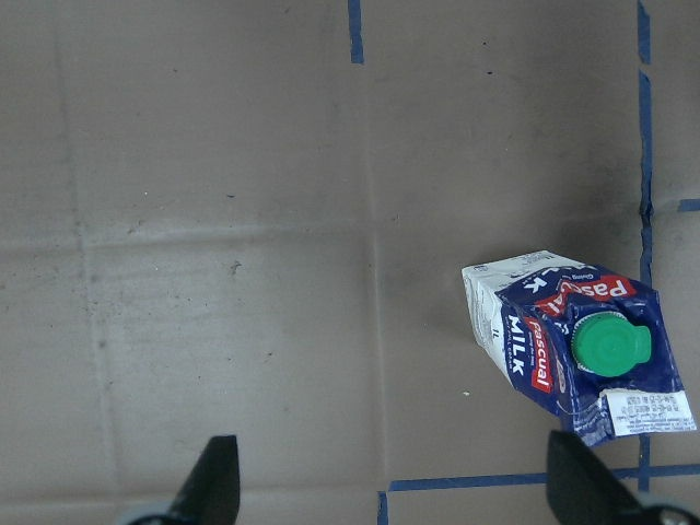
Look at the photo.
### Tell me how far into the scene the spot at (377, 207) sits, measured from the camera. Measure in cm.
43.7 centimetres

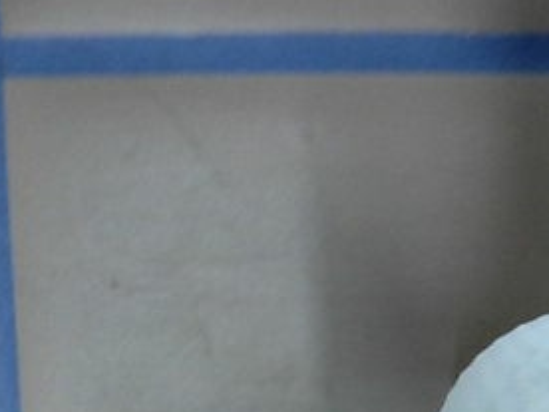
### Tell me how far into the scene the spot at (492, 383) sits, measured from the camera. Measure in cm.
18.1 centimetres

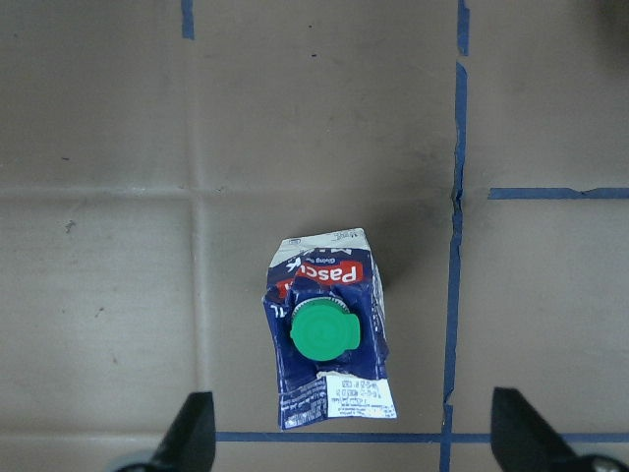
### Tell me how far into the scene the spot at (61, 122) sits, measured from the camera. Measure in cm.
40.8 centimetres

